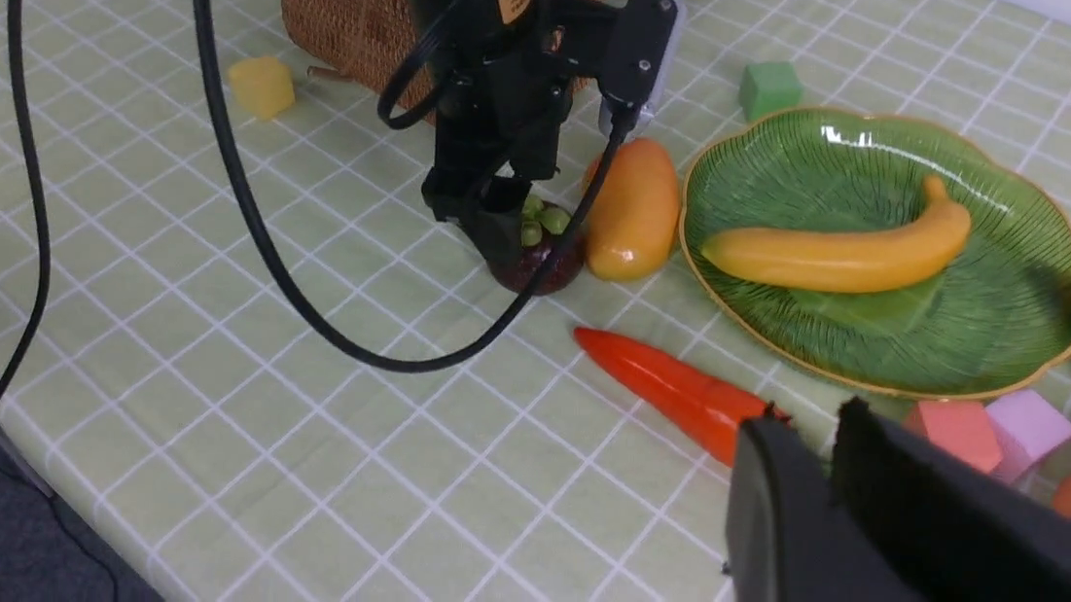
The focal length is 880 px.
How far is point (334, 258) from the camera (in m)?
0.613
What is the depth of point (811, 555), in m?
0.082
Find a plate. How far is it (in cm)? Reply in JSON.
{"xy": [960, 337], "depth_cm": 56.1}
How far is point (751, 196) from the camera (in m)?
0.633
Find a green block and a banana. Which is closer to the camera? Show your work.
Green block: pixel (770, 92), depth ≈ 67.8 cm
Banana: pixel (835, 263), depth ≈ 53.8 cm
Depths: 53.8 < 67.8
Closer: banana
